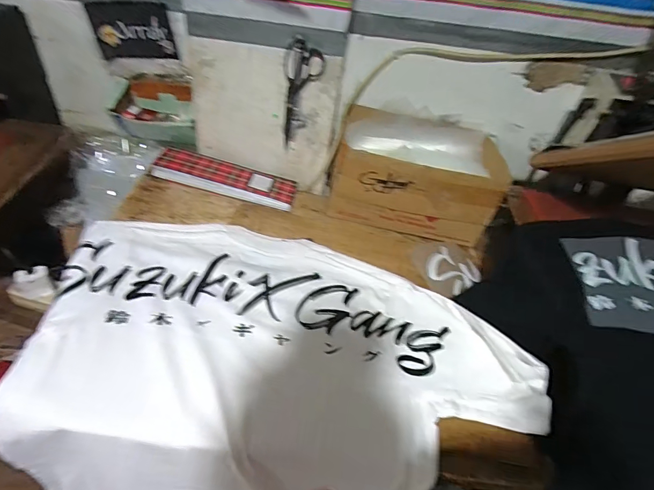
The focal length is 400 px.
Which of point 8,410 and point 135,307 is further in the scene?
point 135,307

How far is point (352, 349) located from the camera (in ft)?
2.233

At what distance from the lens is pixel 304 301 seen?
28.85 inches

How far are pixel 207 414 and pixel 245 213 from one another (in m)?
0.447

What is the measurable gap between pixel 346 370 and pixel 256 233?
32.8 centimetres

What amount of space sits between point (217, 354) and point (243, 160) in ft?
1.694

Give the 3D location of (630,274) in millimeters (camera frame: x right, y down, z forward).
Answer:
(506, 49, 701)

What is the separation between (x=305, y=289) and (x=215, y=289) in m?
0.163

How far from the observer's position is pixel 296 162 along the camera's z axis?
0.957 meters

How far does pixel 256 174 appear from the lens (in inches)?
37.69

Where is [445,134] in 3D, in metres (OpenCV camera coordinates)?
(0.304, -0.286, 1.054)

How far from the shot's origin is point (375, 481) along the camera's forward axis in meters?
0.566

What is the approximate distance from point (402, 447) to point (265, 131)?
2.234ft

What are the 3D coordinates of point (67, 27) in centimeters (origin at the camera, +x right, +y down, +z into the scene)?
(-67.3, -56.4, 101.2)

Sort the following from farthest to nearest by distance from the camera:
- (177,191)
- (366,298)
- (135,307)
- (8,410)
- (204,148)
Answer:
1. (204,148)
2. (177,191)
3. (366,298)
4. (135,307)
5. (8,410)

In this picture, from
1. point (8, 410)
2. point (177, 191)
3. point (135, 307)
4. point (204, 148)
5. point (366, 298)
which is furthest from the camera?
point (204, 148)

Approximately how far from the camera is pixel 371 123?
3.387 feet

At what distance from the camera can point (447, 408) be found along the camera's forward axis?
2.083 feet

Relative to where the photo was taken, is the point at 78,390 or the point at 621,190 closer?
the point at 78,390

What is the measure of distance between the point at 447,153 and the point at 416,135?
0.316ft

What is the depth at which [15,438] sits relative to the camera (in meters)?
0.508

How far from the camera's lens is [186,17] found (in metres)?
0.772
